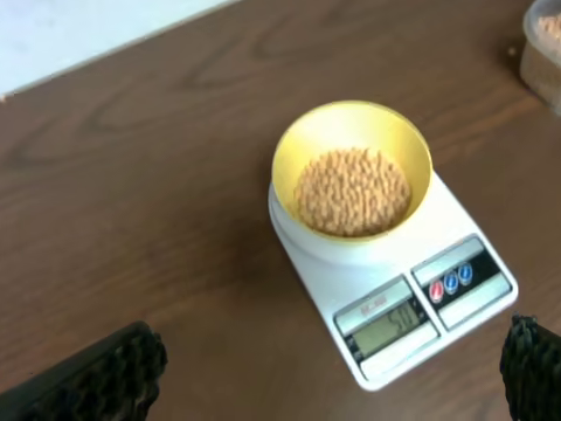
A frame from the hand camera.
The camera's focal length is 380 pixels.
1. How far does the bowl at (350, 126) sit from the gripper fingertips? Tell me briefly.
Straight-line range from the fingertips to the bowl at (350, 126): 251 millimetres.
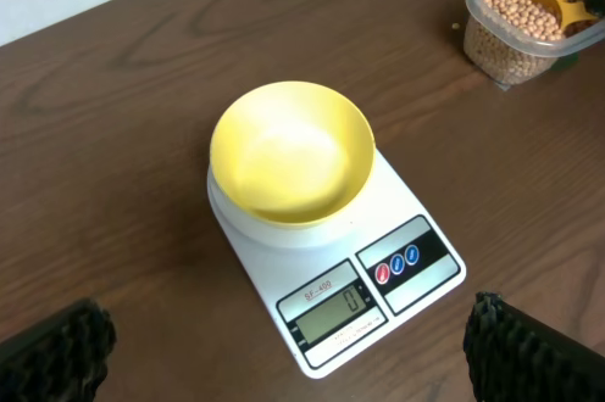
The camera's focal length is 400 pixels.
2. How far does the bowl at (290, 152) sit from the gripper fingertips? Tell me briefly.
Straight-line range from the fingertips to the bowl at (290, 152): 242 millimetres.
